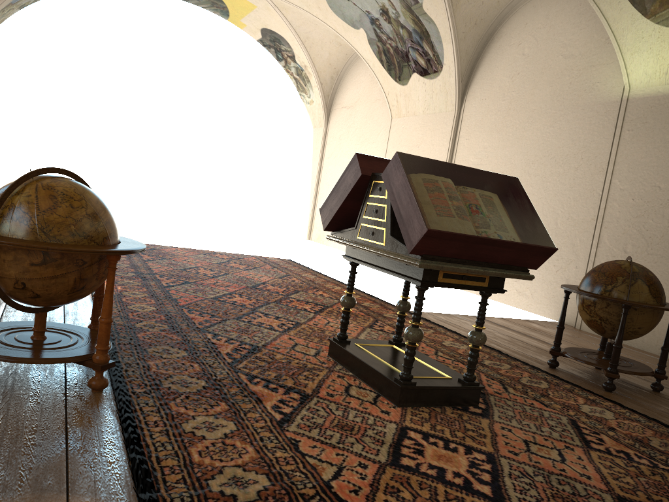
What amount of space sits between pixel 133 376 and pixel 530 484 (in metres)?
2.80

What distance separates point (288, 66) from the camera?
21.2 m

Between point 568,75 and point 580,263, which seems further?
point 568,75

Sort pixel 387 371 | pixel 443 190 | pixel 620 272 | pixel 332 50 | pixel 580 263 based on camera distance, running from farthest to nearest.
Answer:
1. pixel 332 50
2. pixel 580 263
3. pixel 620 272
4. pixel 387 371
5. pixel 443 190

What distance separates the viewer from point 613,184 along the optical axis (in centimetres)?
987

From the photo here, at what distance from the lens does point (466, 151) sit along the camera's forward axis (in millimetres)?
13688

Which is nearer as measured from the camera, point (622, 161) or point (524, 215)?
point (524, 215)

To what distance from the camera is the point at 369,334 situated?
6.89 metres

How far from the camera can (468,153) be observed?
13.6m

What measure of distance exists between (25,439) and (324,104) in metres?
18.9

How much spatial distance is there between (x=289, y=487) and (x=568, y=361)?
214 inches

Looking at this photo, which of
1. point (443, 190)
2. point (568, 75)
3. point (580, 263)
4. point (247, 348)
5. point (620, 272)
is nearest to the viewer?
point (443, 190)

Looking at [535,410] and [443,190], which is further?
[535,410]

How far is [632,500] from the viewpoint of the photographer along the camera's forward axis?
349cm

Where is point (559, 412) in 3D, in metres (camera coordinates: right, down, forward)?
(1.96, 1.30, 5.05)

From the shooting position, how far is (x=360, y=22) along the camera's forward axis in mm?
15519

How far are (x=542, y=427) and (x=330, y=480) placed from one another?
86.6 inches

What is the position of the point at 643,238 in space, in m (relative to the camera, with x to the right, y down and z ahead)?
(4.95, -0.39, 9.27)

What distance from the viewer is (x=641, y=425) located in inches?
198

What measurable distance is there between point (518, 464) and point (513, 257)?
155 cm

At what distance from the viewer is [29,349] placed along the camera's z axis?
3842 mm

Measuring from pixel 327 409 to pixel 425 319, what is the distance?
455cm

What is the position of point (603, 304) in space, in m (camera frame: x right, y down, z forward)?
(2.91, 0.45, 6.27)
